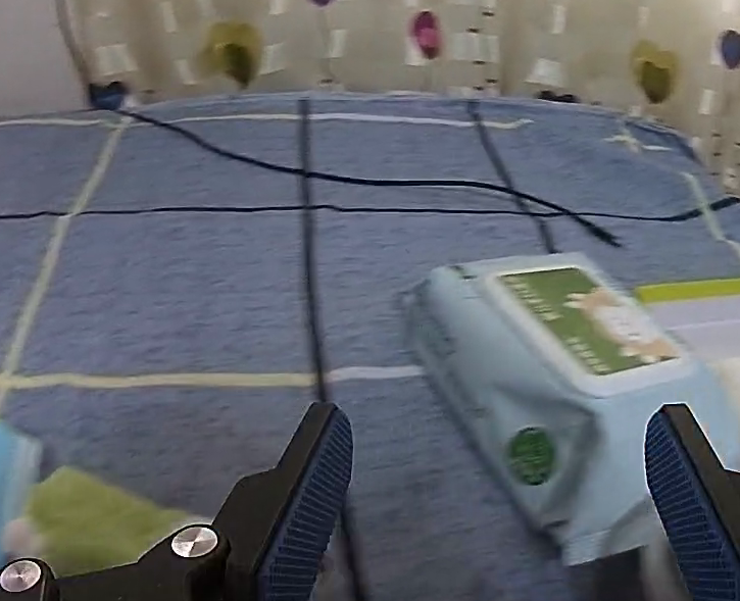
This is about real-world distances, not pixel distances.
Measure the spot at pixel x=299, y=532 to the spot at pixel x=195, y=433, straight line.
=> 197 mm
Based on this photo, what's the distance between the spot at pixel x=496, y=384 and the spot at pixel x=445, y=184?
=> 260 mm
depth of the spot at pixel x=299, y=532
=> 94 mm
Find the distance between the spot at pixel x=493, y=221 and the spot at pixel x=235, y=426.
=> 247 mm
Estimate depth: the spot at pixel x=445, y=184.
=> 483 mm
